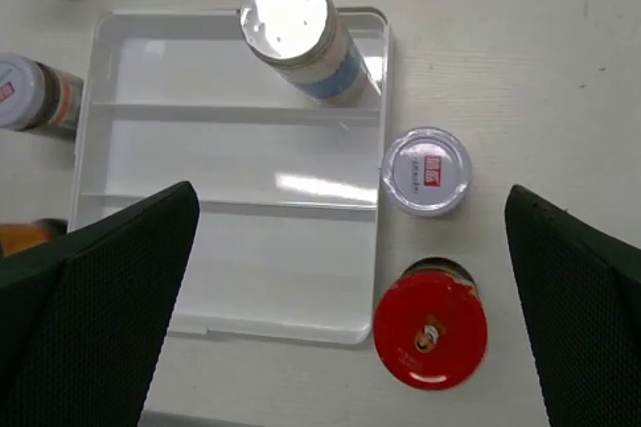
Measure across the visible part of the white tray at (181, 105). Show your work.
Physical size ~ 26.7 cm
Opposite edges: (216, 330), (239, 30)
Apparent size = sqrt((239 - 216)**2 + (330 - 30)**2) = 301 px
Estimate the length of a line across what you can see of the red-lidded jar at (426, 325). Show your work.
Physical size ~ 6.3 cm
Opposite edges: (376, 342), (481, 309)
Apparent size = sqrt((481 - 376)**2 + (342 - 309)**2) = 110 px
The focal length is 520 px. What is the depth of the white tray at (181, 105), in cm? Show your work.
Depth = focal length * physical size / apparent size = 520 * 26.7 / 301 = 46.1 cm
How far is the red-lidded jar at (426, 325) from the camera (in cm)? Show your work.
Depth = focal length * physical size / apparent size = 520 * 6.3 / 110 = 29.8 cm
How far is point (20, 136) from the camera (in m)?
0.505
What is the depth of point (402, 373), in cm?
29.0
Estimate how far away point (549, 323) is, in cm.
11.1
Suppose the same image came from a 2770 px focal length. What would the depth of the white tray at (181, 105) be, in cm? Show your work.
Depth = focal length * physical size / apparent size = 2770 * 26.7 / 301 = 245.7 cm
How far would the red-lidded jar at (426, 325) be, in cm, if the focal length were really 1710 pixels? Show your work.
Depth = focal length * physical size / apparent size = 1710 * 6.3 / 110 = 97.9 cm
